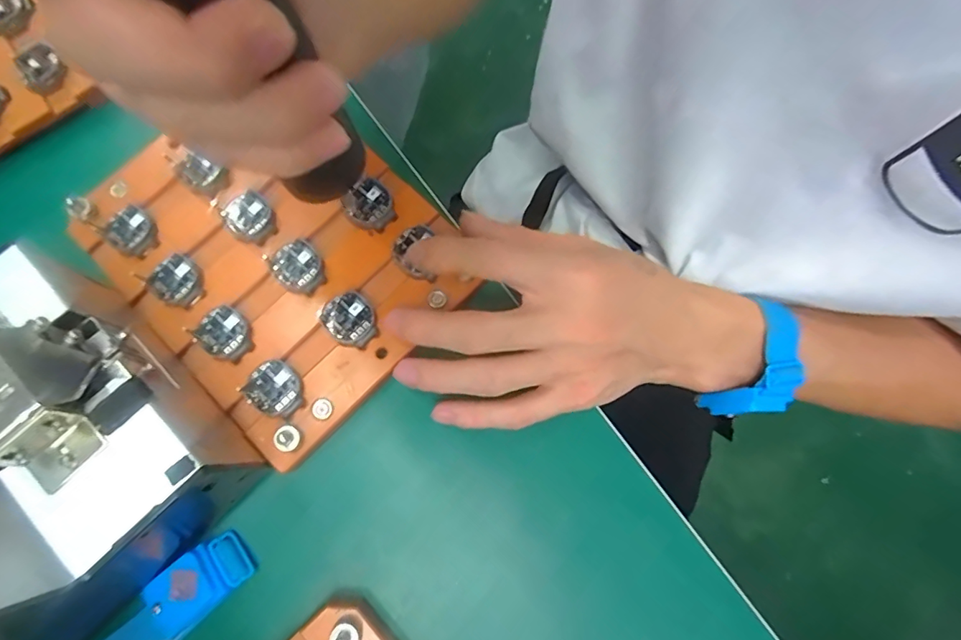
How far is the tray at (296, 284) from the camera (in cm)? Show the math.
Endpoints: (156, 138), (379, 387)
True size ~ 17.5 cm
Size in the image = sqrt((379 - 156)**2 + (387 - 138)**2) = 334 px
Focal length ~ 500 px
Depth = focal length * true size / size in the image = 500 * 17.5 / 334 = 26.2 cm
